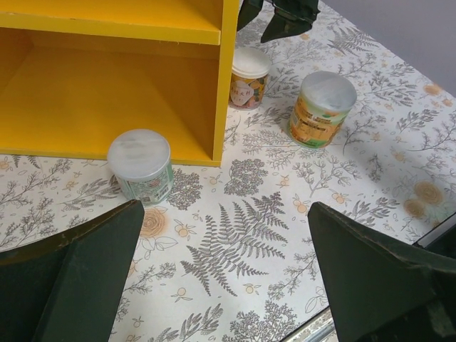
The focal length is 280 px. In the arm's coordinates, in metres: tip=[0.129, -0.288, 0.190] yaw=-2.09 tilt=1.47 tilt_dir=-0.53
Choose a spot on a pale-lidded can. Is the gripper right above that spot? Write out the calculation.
Pale-lidded can: at (326, 97)
Spot straight below the gripper: (205, 286)
Error right in the image ≈ 0.141 m
Error up in the image ≈ 0.214 m
Image right, in the arm's axes = (cos(yaw), sin(yaw)) = (cos(-2.09), sin(-2.09)) = (-0.496, -0.868)
Image up, in the arm's axes = (-sin(yaw), cos(yaw)) = (0.868, -0.496)
Move = error right × image right + error up × image up = 0.141 × (-0.496, -0.868) + 0.214 × (0.868, -0.496) = (0.116, -0.229) m
Target = tip + move = (0.129, -0.288) + (0.116, -0.229) = (0.245, -0.517) m
Distance to move = √(0.116² + (-0.229)²) = 0.257 m
Lined up (within 0.02 m)? 0.257 ≥ 0.02, so no
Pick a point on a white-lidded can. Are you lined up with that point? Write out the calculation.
White-lidded can: at (140, 152)
Spot straight below the gripper: (205, 286)
Error right in the image ≈ -0.081 m
Error up in the image ≈ 0.122 m
Image right, in the arm's axes = (cos(yaw), sin(yaw)) = (cos(-2.09), sin(-2.09)) = (-0.496, -0.868)
Image up, in the arm's axes = (-sin(yaw), cos(yaw)) = (0.868, -0.496)
Move = error right × image right + error up × image up = -0.081 × (-0.496, -0.868) + 0.122 × (0.868, -0.496) = (0.146, 0.010) m
Target = tip + move = (0.129, -0.288) + (0.146, 0.010) = (0.275, -0.278) m
Distance to move = √(0.146² + 0.010²) = 0.146 m
Lined up (within 0.02 m)? 0.146 ≥ 0.02, so no
